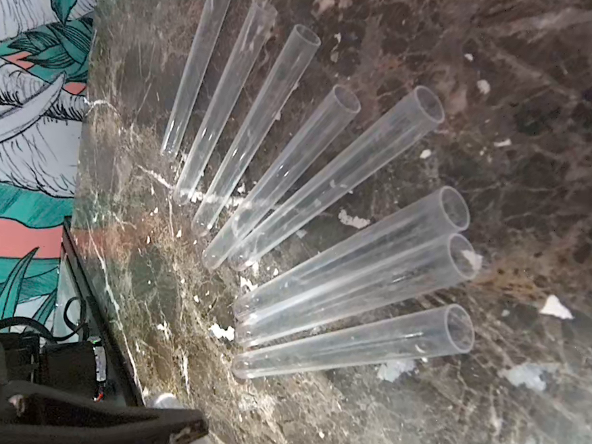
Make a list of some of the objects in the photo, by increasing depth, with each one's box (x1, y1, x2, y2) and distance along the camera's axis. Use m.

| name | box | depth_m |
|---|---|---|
| clear plastic tube | [235, 235, 481, 347] | 0.157 |
| clear plastic tube | [233, 186, 470, 320] | 0.161 |
| clear plastic tube | [232, 305, 474, 379] | 0.166 |
| clear plastic tube | [230, 87, 445, 269] | 0.166 |
| clear plastic tube | [202, 84, 360, 270] | 0.210 |
| clear plastic tube | [193, 24, 320, 229] | 0.232 |

